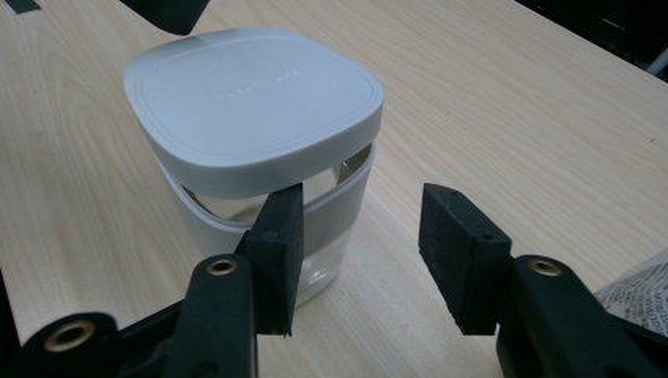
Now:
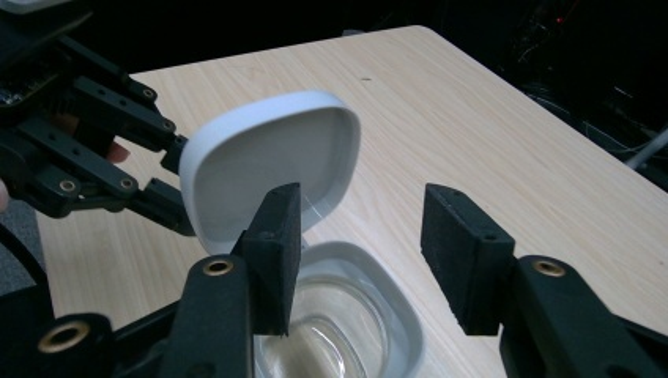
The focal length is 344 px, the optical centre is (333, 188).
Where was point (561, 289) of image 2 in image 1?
on the gripper
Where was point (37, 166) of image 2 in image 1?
moved
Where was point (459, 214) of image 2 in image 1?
on the gripper
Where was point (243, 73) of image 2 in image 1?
out of view
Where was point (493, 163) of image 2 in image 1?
[472, 56]
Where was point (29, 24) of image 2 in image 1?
out of view
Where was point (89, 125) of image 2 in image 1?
out of view
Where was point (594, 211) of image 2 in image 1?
[581, 97]
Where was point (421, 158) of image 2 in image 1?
[392, 54]
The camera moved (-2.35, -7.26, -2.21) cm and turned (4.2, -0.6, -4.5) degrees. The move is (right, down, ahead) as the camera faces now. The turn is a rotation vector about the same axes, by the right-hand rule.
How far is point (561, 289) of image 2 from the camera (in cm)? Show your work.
In image 1: it moves with the camera, so can't triangulate
Depth ≈ 5.9 cm
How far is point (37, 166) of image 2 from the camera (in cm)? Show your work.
In image 1: it moved, so can't triangulate
Depth ≈ 13.6 cm
